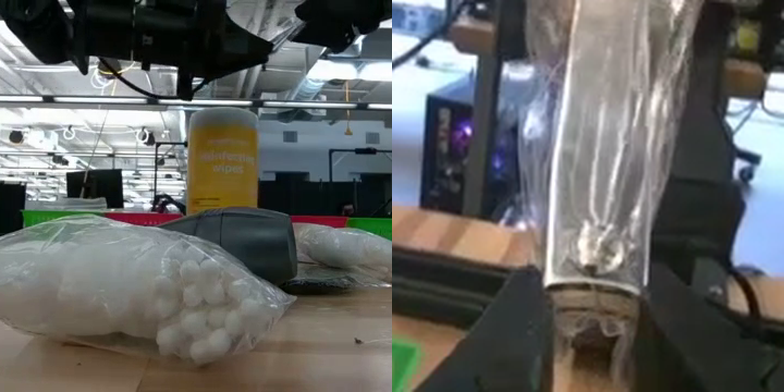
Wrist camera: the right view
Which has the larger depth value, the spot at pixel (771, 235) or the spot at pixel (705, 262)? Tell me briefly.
The spot at pixel (771, 235).
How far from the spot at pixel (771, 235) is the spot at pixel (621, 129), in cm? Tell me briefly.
roughly 270.6 cm
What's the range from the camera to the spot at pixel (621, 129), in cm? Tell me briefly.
Maybe 12.1 cm.
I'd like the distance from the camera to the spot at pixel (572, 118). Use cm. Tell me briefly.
Looks like 12.1 cm.
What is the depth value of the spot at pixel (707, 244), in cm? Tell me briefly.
Depth: 49.2 cm.
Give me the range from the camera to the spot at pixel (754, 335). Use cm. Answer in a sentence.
That's 54.2 cm.
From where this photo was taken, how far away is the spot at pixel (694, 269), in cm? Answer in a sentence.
It's roughly 51.7 cm from the lens.
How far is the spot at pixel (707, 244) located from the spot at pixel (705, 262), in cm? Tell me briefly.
Looks like 2.6 cm.
